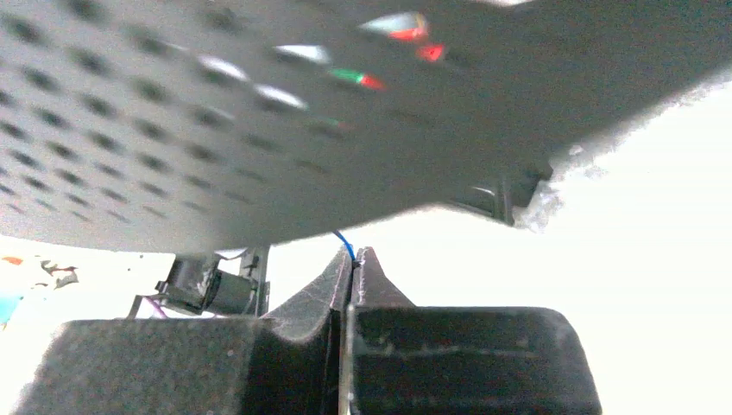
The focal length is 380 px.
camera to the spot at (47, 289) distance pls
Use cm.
219.4

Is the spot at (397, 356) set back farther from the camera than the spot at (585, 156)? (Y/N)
N.

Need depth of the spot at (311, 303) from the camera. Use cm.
8.6

